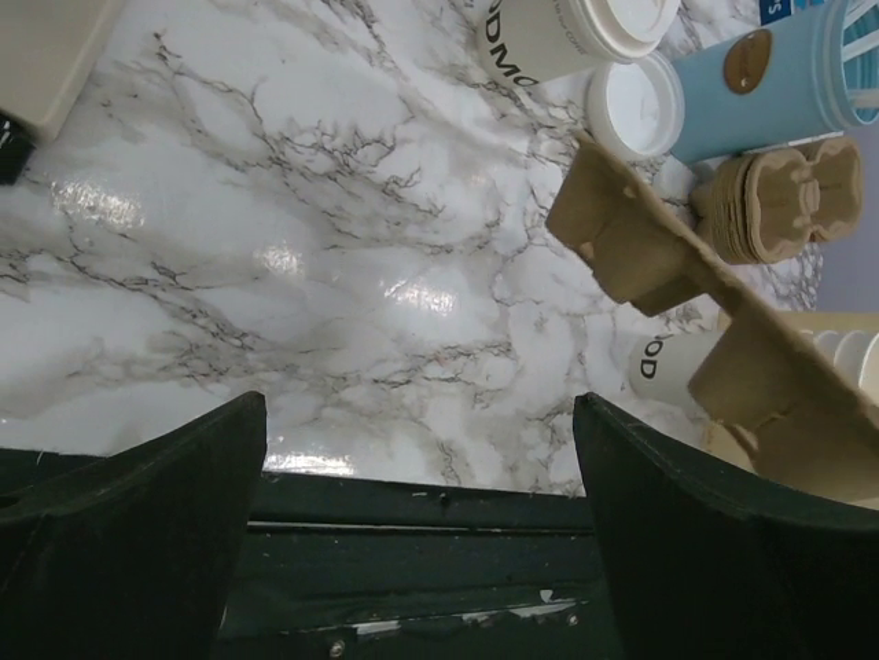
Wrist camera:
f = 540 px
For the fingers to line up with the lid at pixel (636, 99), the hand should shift 6.9 inches to the right.
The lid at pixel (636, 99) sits 18.4 inches from the camera.
